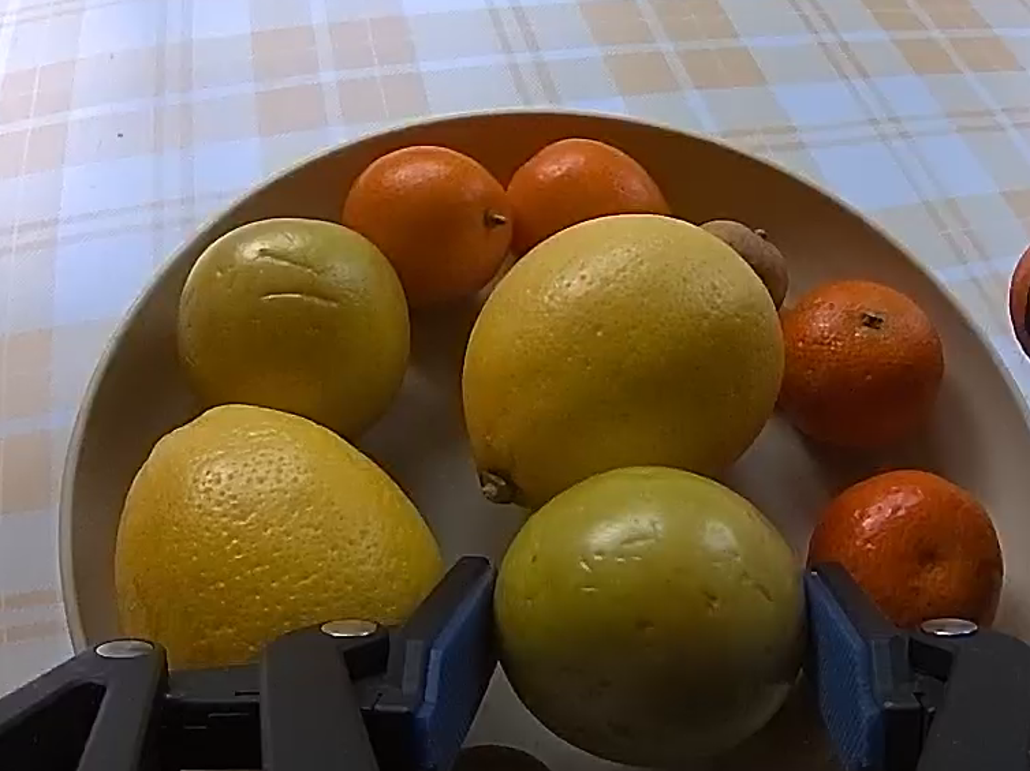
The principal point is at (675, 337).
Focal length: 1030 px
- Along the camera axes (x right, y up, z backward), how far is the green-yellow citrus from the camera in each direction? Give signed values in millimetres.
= 0, -34, -124
